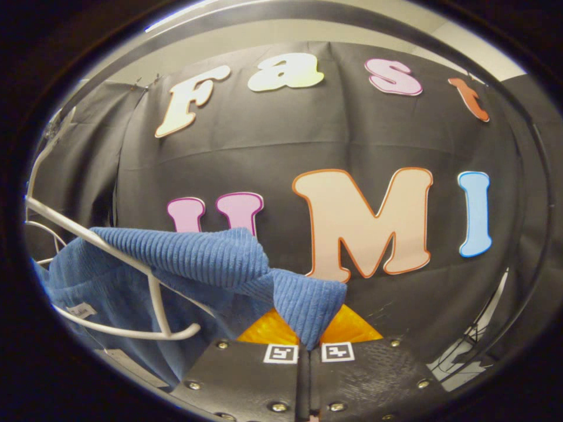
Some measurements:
How far back from the lens is the spot at pixel (209,132)?
A: 84.7 cm B: 47.1 cm C: 26.2 cm
B
Find the distance between the spot at pixel (251,101) and the camera.
A: 30.8 cm B: 46.3 cm
B
From the camera, how far is the spot at pixel (427,150)?
A: 16.4 cm B: 11.0 cm C: 36.3 cm D: 24.4 cm
C
What depth would a depth sensor at the camera report for the spot at pixel (242,142)?
A: 28.5 cm B: 44.9 cm
B
What distance is the spot at pixel (446,298) from the camera at?
A: 34.5 cm B: 58.7 cm
A
What's the distance between the spot at pixel (209,132) and the spot at pixel (427,150)?
A: 103.8 cm B: 176.6 cm C: 61.0 cm
C
